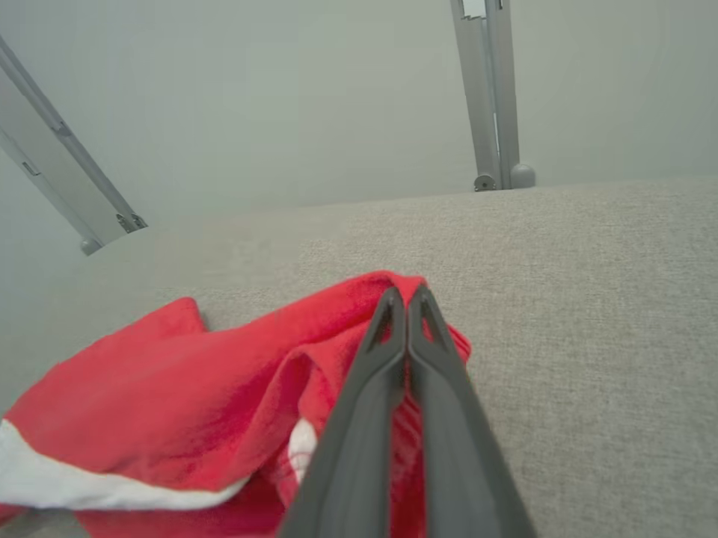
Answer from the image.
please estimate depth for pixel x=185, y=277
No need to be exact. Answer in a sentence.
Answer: Its depth is about 37 cm.
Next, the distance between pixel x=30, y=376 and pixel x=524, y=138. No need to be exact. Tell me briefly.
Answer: Approximately 67 cm.
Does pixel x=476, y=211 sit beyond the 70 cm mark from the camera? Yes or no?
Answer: No
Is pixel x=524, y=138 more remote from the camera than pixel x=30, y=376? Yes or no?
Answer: Yes
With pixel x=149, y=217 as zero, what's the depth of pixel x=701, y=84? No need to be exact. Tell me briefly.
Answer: Estimated -66 cm.
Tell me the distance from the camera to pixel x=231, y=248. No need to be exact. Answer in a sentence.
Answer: The camera is 39 cm from pixel x=231, y=248.
